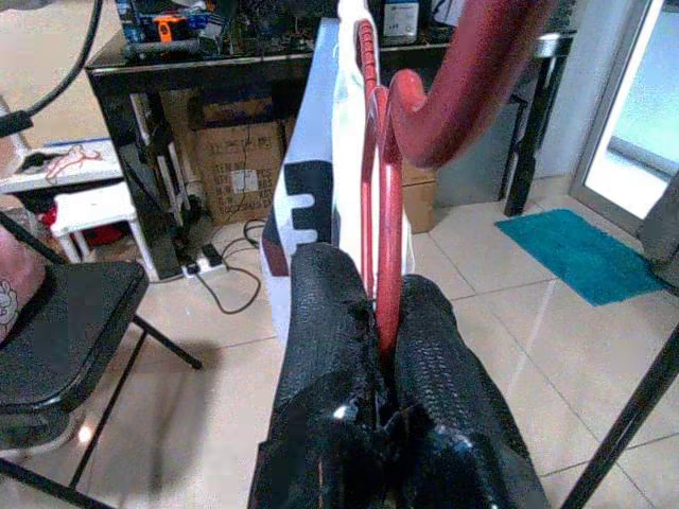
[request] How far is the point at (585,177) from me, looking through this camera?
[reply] About 61.6 in.
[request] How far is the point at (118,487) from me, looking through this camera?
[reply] About 35.2 in.
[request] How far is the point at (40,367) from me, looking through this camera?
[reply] About 27.7 in.
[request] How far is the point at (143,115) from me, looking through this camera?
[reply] About 49.5 in.
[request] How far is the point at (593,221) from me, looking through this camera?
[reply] About 59.0 in.
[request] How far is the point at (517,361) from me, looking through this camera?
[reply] About 41.5 in.
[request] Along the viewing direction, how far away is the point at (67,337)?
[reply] About 29.8 in.
